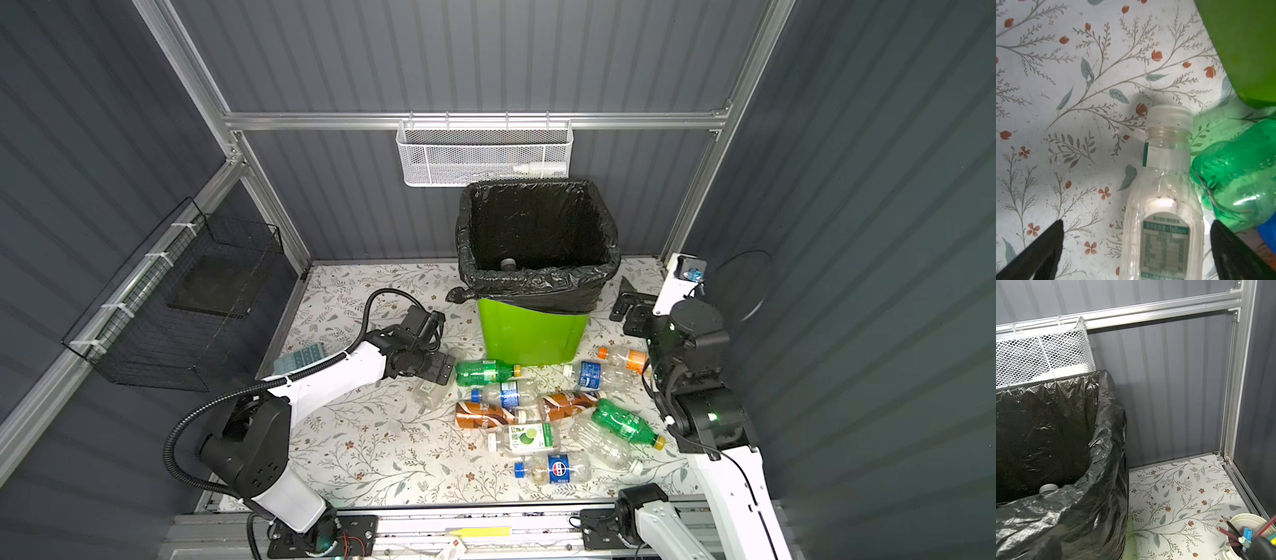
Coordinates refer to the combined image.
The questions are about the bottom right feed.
Tell me whether the crumpled black bag at pixel [1068, 506] sits left of the fingers. Reply YES or NO.
=> YES
How far ahead of your fingertips is the crumpled black bag at pixel [1068, 506], counting only the way the gripper faces? A rough figure will do.
=> approx. 42 mm
